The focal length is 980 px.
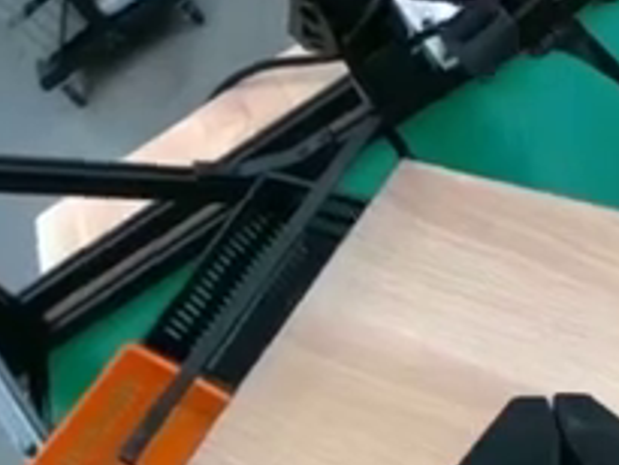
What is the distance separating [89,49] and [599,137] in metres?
2.389

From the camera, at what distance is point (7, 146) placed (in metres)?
2.868

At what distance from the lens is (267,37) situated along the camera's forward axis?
2.541 metres

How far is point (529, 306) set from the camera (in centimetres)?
40.1

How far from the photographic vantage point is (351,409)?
0.419 metres

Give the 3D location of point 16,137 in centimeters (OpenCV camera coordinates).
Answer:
(-80.3, -26.4, 288.6)

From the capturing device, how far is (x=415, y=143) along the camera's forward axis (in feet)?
2.422

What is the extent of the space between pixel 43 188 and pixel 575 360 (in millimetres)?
450

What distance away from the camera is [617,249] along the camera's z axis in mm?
394

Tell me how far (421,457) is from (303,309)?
0.366 feet

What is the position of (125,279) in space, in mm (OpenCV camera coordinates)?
(-141, 38, 797)

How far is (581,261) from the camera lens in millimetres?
401

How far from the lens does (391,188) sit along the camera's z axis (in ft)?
1.609

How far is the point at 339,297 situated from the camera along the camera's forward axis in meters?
0.464

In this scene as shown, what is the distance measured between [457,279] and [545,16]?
0.466 feet

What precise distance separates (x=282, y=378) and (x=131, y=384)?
0.779 ft

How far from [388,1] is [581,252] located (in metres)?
0.346

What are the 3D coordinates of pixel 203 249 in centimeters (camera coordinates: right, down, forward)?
(-7.9, 1.3, 77.9)
